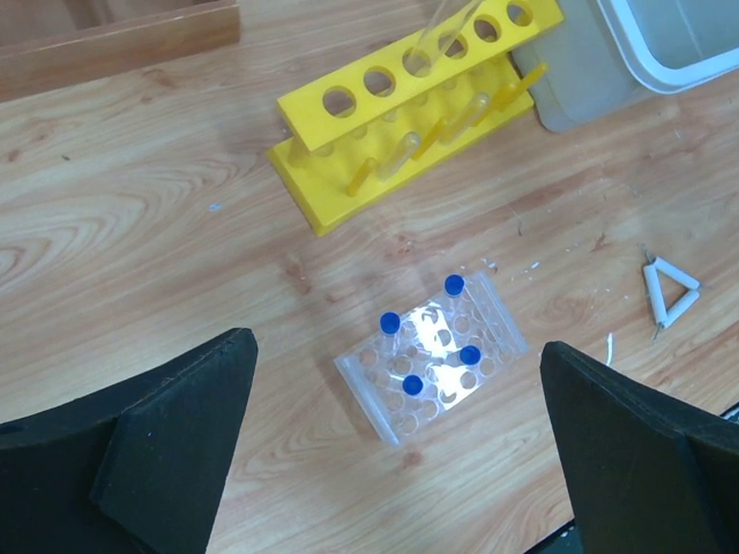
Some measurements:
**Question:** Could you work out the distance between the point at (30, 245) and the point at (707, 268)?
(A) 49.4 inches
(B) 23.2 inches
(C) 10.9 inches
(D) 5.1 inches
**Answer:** B

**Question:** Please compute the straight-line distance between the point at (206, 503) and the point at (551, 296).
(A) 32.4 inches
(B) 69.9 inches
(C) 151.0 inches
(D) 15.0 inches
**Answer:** D

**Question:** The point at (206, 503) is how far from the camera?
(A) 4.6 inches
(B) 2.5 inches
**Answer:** A

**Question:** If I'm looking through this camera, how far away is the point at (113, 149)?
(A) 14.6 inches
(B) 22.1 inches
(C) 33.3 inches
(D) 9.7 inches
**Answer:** A

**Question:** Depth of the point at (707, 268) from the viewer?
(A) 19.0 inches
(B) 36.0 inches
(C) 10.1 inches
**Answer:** A

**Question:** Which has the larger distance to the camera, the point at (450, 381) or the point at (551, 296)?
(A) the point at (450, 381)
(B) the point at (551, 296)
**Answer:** B

